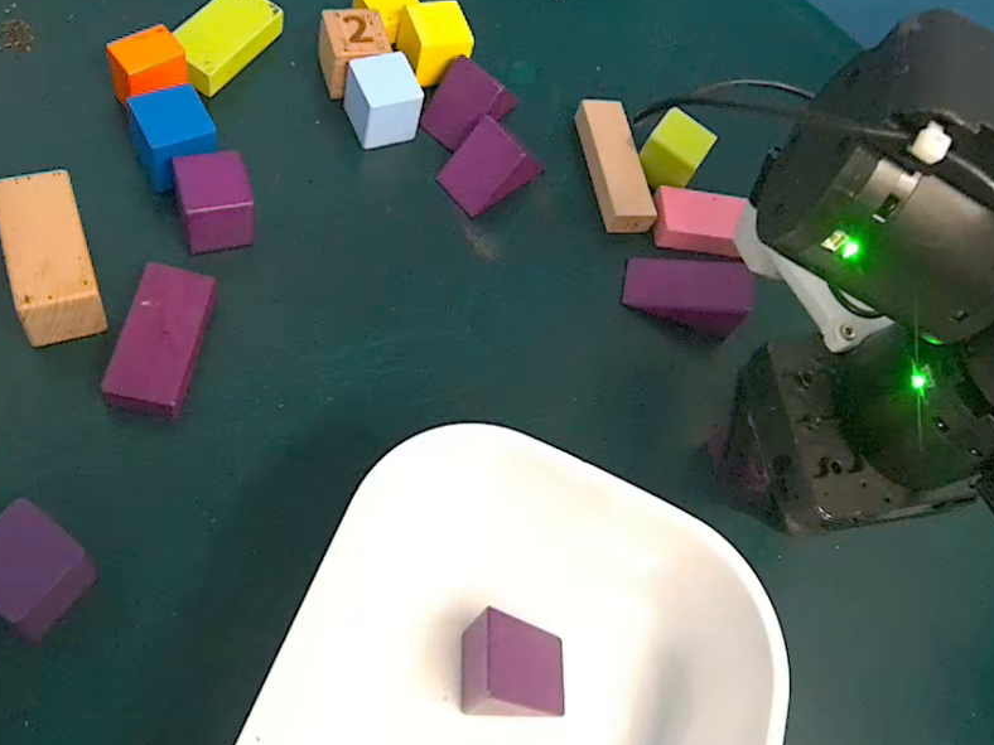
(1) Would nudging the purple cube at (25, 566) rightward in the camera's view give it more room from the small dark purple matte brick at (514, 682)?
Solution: no
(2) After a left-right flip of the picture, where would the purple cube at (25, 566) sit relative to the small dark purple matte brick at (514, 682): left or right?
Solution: right
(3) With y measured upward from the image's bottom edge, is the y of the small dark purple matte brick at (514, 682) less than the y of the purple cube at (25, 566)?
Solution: yes
